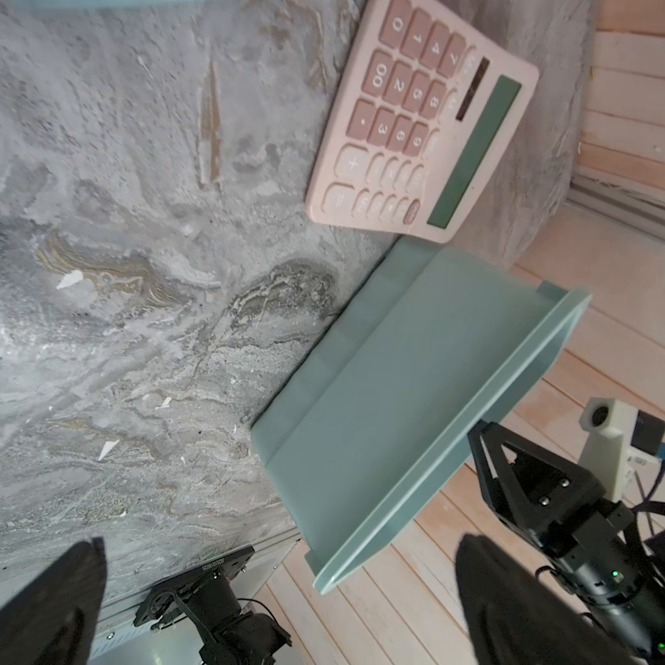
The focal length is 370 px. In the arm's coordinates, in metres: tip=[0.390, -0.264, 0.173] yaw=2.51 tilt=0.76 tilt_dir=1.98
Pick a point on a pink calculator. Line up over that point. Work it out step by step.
Pink calculator: at (435, 91)
Where the gripper would land: (76, 261)
Gap right in the picture ≈ 0.218 m
Gap up in the picture ≈ 0.034 m
Picture right, in the arm's axes = (cos(yaw), sin(yaw)) = (cos(2.51), sin(2.51)) = (-0.807, 0.590)
Picture up, in the arm's axes = (-sin(yaw), cos(yaw)) = (-0.590, -0.807)
Move = gap right × picture right + gap up × picture up = 0.218 × (-0.807, 0.590) + 0.034 × (-0.590, -0.807) = (-0.196, 0.101) m
Goal = tip + move = (0.390, -0.264) + (-0.196, 0.101) = (0.194, -0.163) m
Length of the move = √((-0.196)² + 0.101²) = 0.220 m
Lined up before moving (within 0.02 m)? 0.220 ≥ 0.02, so no
